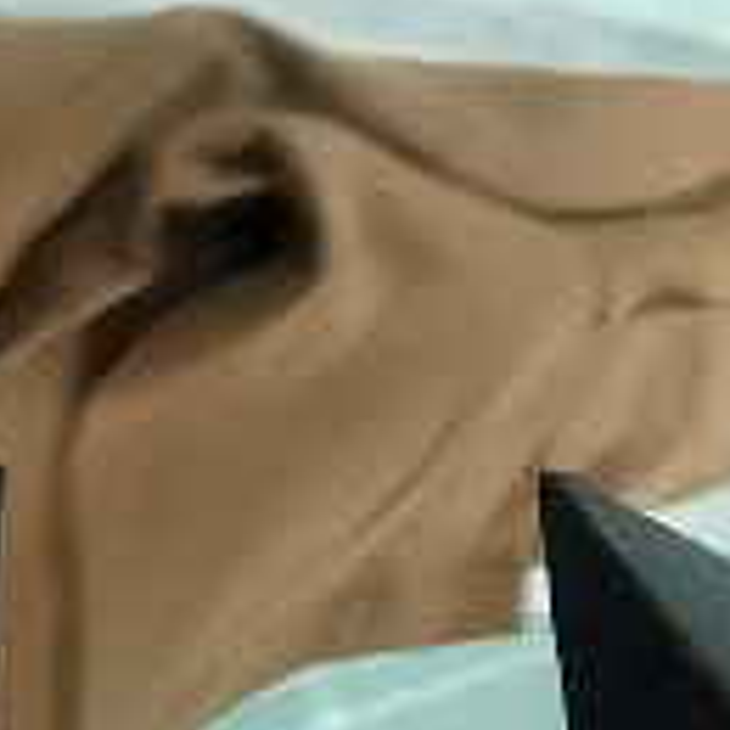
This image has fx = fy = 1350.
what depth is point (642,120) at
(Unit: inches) 15.5
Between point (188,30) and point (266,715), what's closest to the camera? point (188,30)
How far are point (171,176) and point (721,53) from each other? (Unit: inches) 9.3
